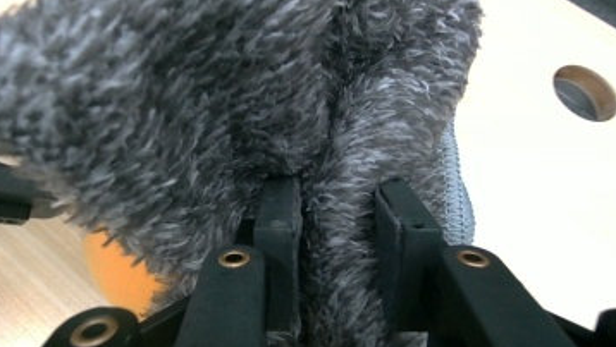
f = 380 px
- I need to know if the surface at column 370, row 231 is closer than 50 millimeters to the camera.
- no
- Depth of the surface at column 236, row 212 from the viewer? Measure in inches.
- about 3.6 inches
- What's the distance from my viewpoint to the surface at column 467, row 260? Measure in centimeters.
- about 7.3 centimeters
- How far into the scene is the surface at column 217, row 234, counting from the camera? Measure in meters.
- about 0.089 meters
